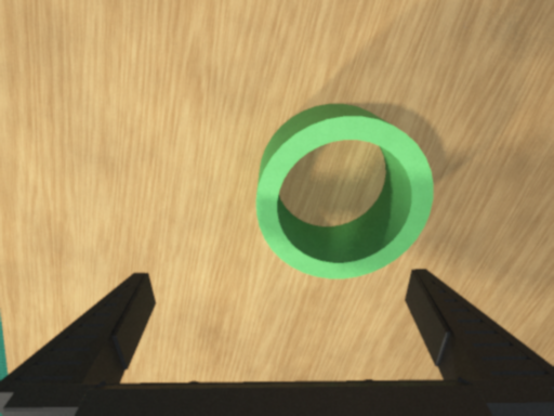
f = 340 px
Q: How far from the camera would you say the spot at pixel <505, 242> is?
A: Close to 10.1in.
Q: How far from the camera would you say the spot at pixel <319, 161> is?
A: Close to 9.0in.
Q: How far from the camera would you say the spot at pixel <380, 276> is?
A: Close to 10.6in.
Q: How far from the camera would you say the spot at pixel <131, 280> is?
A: Close to 4.3in.
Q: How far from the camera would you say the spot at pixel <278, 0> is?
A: Close to 7.4in.
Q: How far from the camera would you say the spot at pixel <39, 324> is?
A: Close to 11.2in.
